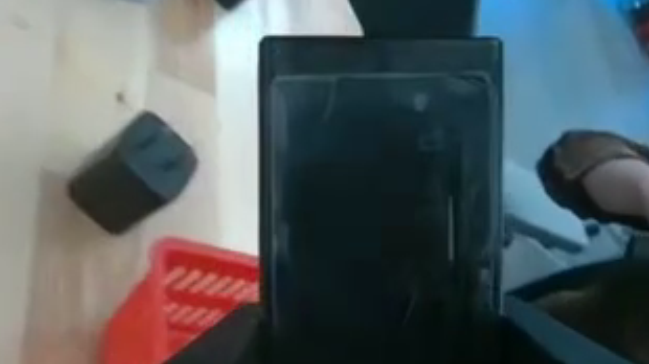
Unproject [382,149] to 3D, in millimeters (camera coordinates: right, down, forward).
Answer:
(8, -4, 96)

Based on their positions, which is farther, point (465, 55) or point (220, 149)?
point (220, 149)

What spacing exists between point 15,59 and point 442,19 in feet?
0.78

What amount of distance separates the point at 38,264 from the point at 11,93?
73 millimetres

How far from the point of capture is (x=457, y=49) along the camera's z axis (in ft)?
0.32

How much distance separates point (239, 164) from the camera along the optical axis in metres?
0.36

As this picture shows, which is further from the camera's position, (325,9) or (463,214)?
(325,9)

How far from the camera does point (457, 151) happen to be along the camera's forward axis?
95 mm

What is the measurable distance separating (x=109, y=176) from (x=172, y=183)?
0.94 inches

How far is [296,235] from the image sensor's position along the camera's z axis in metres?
0.10

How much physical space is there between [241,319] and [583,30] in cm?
441.6

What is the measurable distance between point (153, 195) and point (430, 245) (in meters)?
0.18

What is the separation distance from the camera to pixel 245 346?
0.09 m

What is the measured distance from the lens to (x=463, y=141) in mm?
96

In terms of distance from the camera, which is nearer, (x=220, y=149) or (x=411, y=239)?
(x=411, y=239)

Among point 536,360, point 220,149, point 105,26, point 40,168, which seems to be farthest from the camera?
point 220,149

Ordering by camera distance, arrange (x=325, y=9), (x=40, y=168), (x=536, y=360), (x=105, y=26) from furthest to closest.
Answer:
(x=325, y=9) → (x=105, y=26) → (x=40, y=168) → (x=536, y=360)

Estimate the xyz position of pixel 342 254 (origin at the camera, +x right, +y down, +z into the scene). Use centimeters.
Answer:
(0.2, 1.0, 9.5)

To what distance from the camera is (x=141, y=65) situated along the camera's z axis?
0.33 meters

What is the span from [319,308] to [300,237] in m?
0.01

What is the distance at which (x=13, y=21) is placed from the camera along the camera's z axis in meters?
0.29

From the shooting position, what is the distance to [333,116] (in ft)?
0.32

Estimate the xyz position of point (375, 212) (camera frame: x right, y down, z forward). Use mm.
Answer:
(7, 4, 95)
